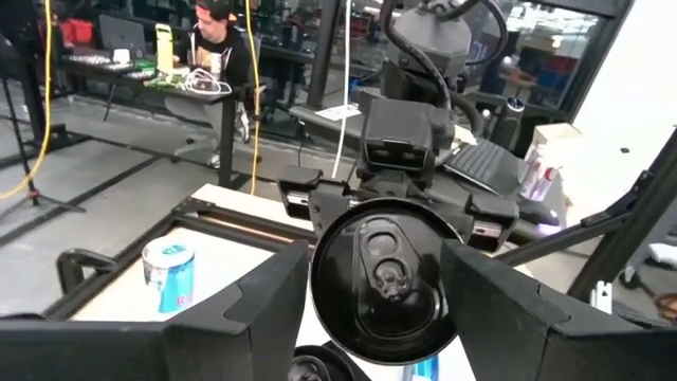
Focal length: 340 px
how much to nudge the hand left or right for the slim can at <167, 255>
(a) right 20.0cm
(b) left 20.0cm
b
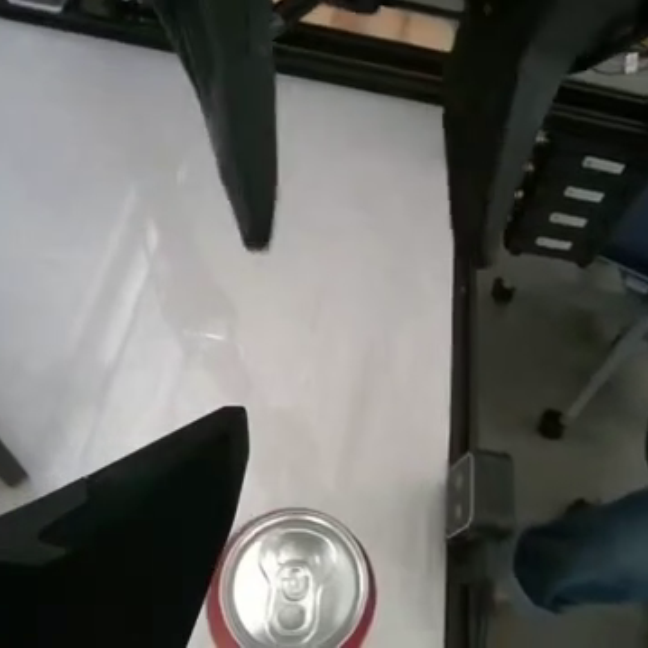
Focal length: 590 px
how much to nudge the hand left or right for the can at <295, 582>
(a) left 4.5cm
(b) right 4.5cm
a
